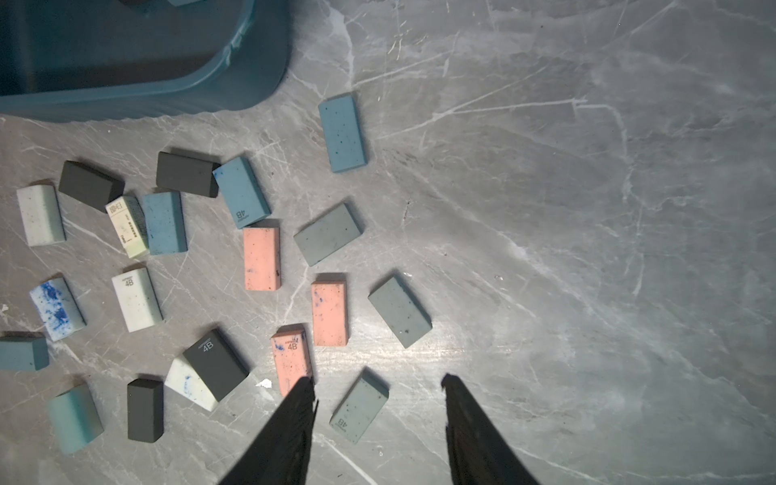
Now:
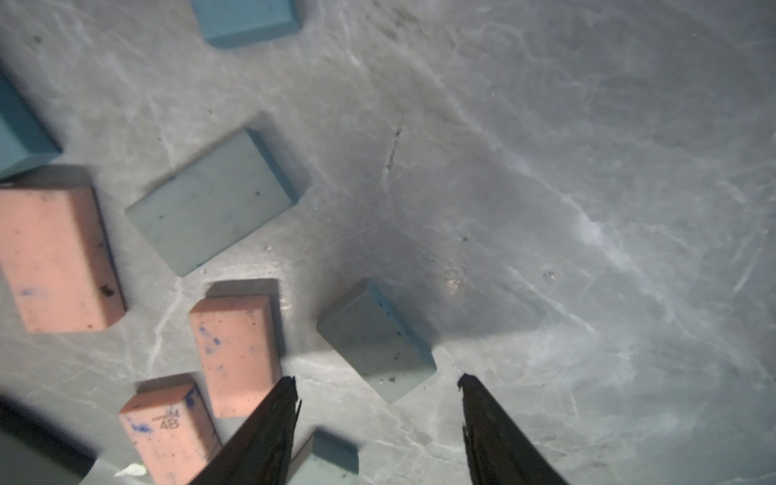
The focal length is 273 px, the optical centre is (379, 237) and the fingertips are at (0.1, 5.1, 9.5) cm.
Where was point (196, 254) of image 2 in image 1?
[318, 256]
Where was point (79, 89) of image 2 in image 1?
[282, 190]
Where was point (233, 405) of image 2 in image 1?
[324, 338]
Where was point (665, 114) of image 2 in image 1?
[548, 190]
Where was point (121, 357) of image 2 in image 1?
[273, 310]
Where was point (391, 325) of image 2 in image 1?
[406, 298]
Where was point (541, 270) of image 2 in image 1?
[492, 274]
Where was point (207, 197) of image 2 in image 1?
[326, 230]
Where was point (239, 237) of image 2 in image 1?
[336, 249]
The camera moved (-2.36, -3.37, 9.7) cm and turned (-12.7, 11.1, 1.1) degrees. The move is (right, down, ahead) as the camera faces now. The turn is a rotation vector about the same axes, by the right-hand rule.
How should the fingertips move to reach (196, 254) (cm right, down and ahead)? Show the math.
In image 1: (318, 256)
Lens distortion: small
Without the rotation = (318, 256) rotated by (12.7, -11.1, -1.1) degrees = (258, 196)
Shift in x = 258 - 196 = 62 px
Pixels from centre = 258 - 379 = -121 px
Depth = (focal length * move right - pixels from centre * move ahead) / shift = (273 * (-2.36) - (-121) * 9.7) / 62 = (-644.28 - (-1173.7)) / 62 = 529.42 / 62 = 8.5 cm
Right of the camera = (x - centre x) * depth / focal length = (196 - 379) * 8.5 / 273 = -5.7 cm
Down from the camera = (y - centre y) * depth / focal length = (254 - 237) * 8.5 / 273 = 0.5 cm
Offset = (right, down, depth) - fingertips = (-5.7, 0.5, 8.5) - (0.1, 5.1, 9.5) = (-5.8, -4.6, -1.0) cm
Between the fingers? no
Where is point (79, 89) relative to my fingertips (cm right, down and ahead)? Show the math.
In image 1: (282, 190)
Lens distortion: small
Without the rotation = (282, 190) rotated by (12.7, -11.1, -1.1) degrees = (206, 118)
Shift in x = 206 - 79 = 127 px
Pixels from centre = 206 - 379 = -173 px
Depth = (focal length * move right - pixels from centre * move ahead) / shift = (273 * (-2.36) - (-173) * 9.7) / 127 = (-644.28 - (-1678.1)) / 127 = 1033.82 / 127 = 8.1 cm
Right of the camera ≈ -9.0 cm
Down from the camera ≈ -4.1 cm
Offset = (right, down, depth) - fingertips = (-9.0, -4.1, 8.1) - (0.1, 5.1, 9.5) = (-9.1, -9.2, -1.4) cm
Between the fingers? no
